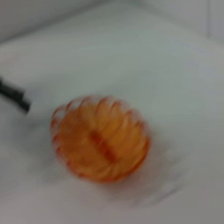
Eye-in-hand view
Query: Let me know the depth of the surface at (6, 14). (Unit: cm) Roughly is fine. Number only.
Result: 76
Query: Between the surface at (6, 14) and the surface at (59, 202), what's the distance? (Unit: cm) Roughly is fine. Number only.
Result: 59
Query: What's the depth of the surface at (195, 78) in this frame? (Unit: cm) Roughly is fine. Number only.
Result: 48
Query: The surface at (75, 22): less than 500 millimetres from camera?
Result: Nope
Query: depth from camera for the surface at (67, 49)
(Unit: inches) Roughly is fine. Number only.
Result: 27
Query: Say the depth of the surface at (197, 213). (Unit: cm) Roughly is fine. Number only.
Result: 31
